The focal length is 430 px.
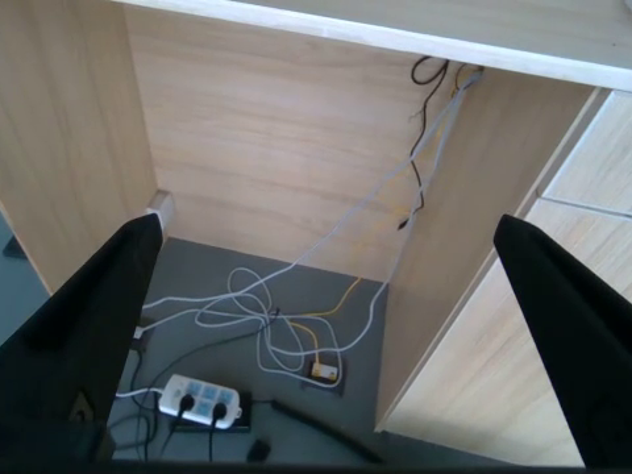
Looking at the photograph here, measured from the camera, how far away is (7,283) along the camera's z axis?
1320 millimetres

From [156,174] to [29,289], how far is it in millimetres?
556

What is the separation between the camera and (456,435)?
3.314 feet

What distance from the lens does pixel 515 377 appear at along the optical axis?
0.780 meters

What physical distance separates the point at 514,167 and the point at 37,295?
4.390 feet

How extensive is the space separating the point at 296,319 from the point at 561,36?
995mm

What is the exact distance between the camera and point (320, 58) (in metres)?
0.916

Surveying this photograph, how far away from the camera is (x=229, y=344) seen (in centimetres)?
121.9

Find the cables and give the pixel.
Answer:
(273, 316)

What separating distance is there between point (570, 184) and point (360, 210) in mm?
737

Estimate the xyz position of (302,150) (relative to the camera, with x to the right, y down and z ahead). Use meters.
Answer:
(-0.034, -0.210, 1.084)

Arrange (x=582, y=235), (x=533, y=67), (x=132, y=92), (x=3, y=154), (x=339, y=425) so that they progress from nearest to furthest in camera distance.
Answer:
(x=533, y=67)
(x=582, y=235)
(x=3, y=154)
(x=132, y=92)
(x=339, y=425)

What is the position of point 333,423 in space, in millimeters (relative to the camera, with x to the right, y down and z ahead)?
(45, 472, 1113)

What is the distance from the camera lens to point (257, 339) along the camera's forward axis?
1231mm

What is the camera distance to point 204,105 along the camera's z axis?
1.033 metres

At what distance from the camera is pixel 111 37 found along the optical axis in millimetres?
875

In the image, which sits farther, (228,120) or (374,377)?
(374,377)

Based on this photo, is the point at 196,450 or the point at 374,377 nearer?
the point at 196,450
